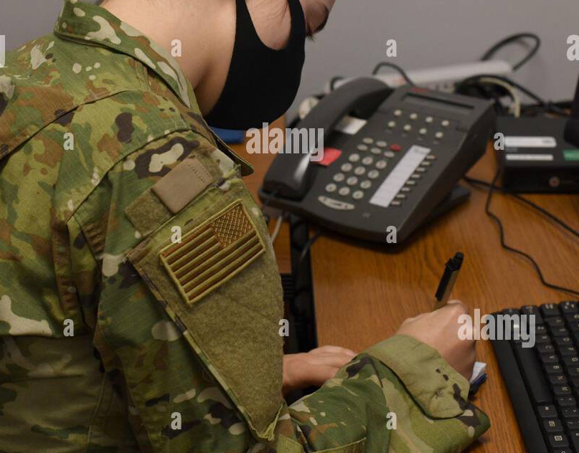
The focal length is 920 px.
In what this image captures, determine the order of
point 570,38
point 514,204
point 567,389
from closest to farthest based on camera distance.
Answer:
point 567,389 → point 514,204 → point 570,38

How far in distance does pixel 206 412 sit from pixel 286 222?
0.57m

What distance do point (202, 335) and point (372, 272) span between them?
1.53 feet

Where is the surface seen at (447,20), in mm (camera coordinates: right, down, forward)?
(297, -388, 1715)

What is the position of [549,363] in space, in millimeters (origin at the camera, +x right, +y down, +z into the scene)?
(287, 151, 1028)

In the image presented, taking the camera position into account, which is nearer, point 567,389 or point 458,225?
point 567,389

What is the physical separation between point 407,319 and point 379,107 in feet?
1.51

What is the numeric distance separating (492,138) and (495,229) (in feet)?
0.78

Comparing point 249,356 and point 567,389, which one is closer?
point 249,356

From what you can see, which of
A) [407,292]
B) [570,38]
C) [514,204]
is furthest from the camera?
[570,38]

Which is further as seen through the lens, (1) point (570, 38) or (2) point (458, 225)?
(1) point (570, 38)

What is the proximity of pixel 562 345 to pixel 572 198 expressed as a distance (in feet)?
1.43

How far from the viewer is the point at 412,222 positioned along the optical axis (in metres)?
1.27

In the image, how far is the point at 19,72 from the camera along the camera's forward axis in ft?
2.93

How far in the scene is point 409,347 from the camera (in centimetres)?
104

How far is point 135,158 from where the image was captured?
792 mm

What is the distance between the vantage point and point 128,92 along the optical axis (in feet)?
2.74

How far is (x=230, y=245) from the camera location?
82cm

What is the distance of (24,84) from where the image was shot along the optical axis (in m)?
0.85

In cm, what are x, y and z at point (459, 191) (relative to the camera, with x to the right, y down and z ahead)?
(26, -5, 139)

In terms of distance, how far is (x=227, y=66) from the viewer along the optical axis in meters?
1.00

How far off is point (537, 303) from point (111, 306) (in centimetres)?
61

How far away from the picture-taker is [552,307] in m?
1.11
